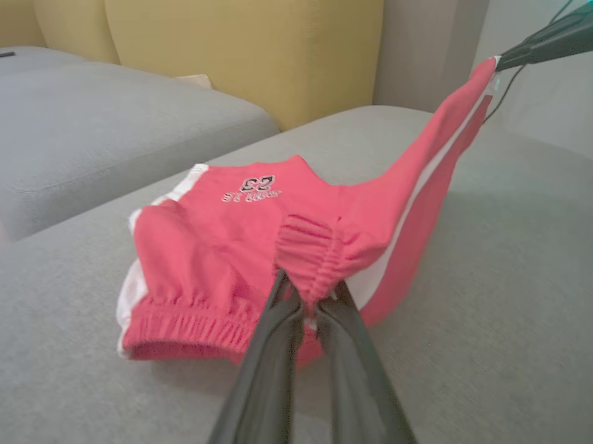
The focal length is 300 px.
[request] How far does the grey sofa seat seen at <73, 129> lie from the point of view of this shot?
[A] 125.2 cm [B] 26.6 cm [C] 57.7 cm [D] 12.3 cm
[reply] [C] 57.7 cm
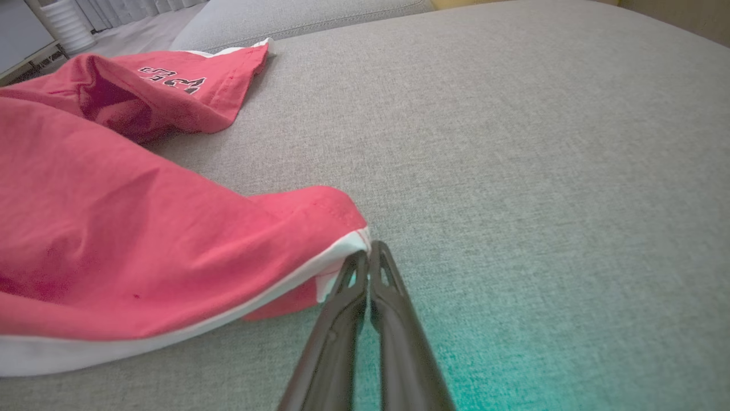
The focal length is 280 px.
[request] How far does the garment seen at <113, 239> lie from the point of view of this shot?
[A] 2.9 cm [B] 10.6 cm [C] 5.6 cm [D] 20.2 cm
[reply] [B] 10.6 cm
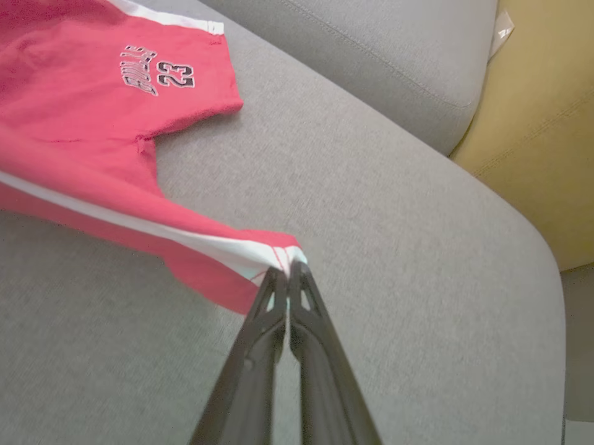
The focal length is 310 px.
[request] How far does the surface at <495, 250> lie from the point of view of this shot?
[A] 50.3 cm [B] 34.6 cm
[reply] [B] 34.6 cm
